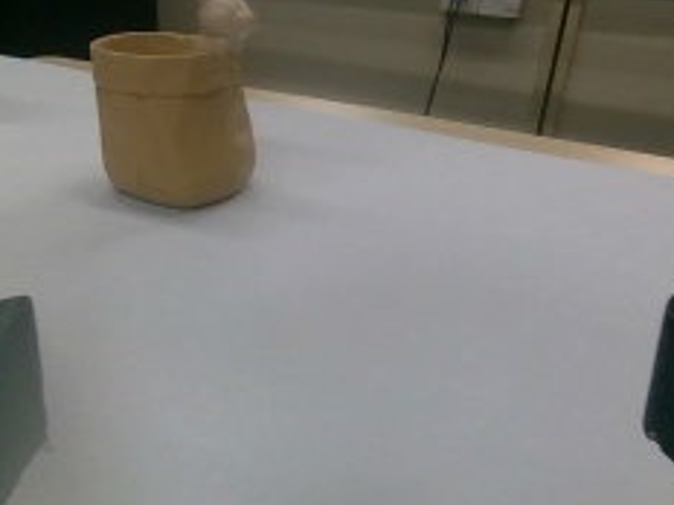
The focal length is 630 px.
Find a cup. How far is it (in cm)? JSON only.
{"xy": [172, 114], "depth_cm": 30.7}
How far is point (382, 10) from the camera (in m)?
1.465
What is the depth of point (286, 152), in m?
0.406
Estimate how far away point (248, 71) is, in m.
1.699
